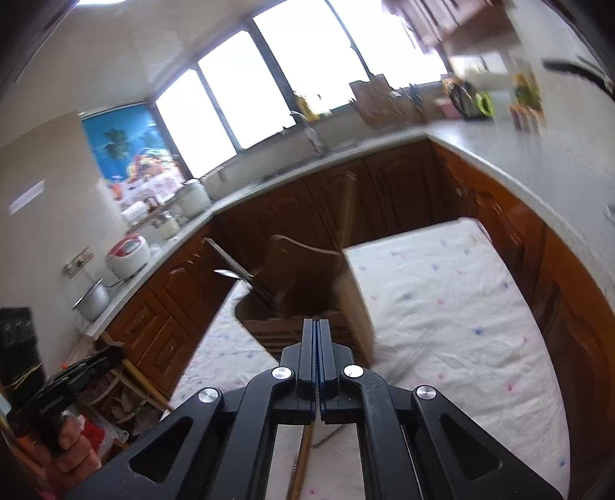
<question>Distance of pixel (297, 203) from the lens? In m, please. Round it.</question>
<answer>1.3 meters, roughly.</answer>
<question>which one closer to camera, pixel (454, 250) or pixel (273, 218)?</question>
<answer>Going with pixel (454, 250).</answer>
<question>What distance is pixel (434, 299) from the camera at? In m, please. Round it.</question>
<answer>0.3 meters or so.</answer>
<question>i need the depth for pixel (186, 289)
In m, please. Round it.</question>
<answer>Estimated at 1.2 meters.</answer>
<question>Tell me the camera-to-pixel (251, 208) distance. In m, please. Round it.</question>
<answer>Its depth is about 1.4 meters.</answer>
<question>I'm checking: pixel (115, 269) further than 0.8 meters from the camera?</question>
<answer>Yes.</answer>
